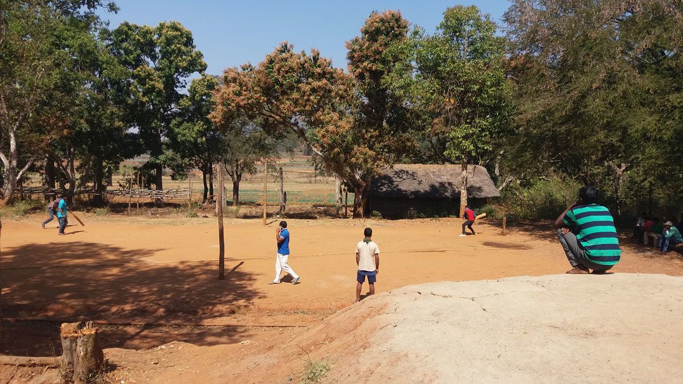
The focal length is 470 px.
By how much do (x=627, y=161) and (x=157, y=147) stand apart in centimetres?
2972

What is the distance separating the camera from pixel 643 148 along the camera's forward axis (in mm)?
14867

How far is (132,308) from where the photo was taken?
32.1ft

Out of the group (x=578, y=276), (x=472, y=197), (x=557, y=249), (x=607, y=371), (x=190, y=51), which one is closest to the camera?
(x=607, y=371)

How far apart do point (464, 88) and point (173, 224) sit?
15642mm

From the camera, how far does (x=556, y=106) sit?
56.2ft

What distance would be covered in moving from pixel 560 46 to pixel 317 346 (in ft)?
53.6

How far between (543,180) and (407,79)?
17097 mm

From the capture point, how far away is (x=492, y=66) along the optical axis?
22.0m

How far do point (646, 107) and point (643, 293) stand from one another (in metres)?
12.2

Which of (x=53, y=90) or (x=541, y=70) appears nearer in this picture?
(x=541, y=70)

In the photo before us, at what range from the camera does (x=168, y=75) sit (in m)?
33.5

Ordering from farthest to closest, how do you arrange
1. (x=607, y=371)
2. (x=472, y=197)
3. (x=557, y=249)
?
(x=472, y=197) > (x=557, y=249) > (x=607, y=371)

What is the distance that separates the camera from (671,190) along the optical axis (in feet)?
50.3

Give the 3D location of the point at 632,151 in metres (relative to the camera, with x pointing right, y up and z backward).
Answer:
(9.66, 1.36, -15.55)

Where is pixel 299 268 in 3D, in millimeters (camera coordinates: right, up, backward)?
(-1196, -2197, -13383)

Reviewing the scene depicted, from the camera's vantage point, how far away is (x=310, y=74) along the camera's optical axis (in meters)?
23.1

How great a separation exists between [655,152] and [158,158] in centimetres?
2980

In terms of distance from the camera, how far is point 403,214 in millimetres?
29531

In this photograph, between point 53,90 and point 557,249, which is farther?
point 53,90

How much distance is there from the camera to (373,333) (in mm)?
5184

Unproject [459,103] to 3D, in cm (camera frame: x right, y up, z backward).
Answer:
(582, 437, -2316)
